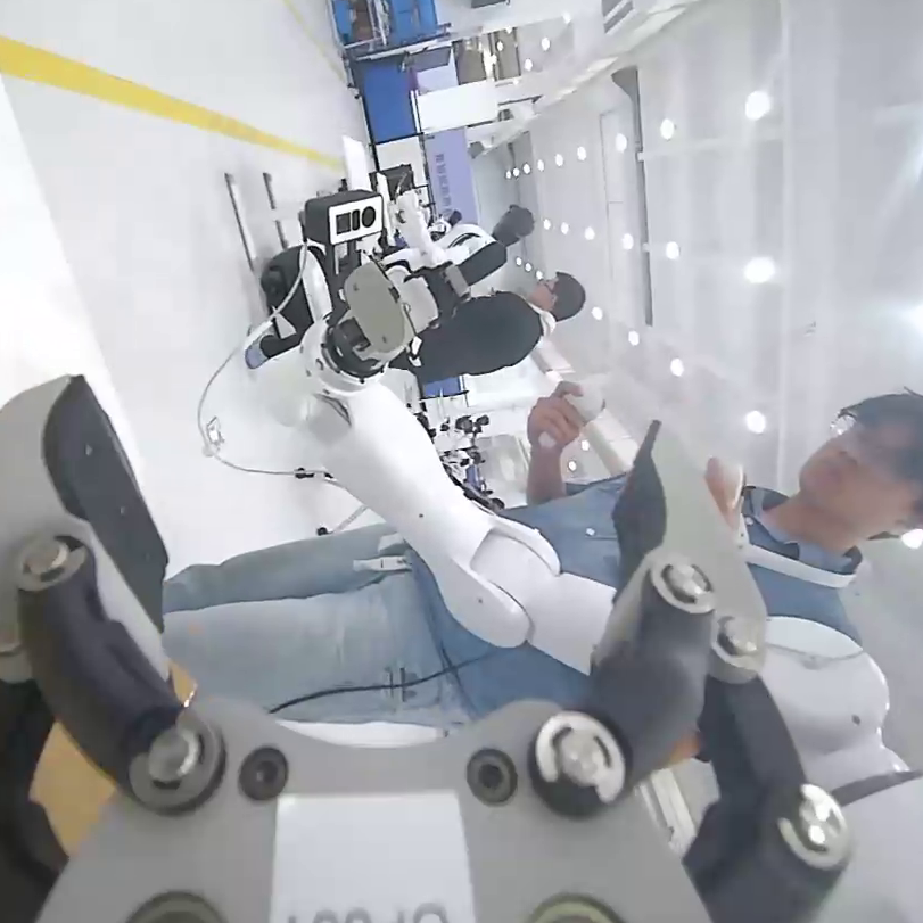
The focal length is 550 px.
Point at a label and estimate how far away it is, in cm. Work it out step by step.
Pixel: (372, 915)
Edge pixels: (272, 897), (472, 897)
Size in the image = 472 - 272 = 200 px
Physical size ~ 2.1 cm
Depth = focal length * physical size / size in the image = 550 * 2.1 / 200 = 5.8 cm
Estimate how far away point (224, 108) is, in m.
2.915
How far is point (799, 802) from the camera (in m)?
0.066
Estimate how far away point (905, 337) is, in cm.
322.9
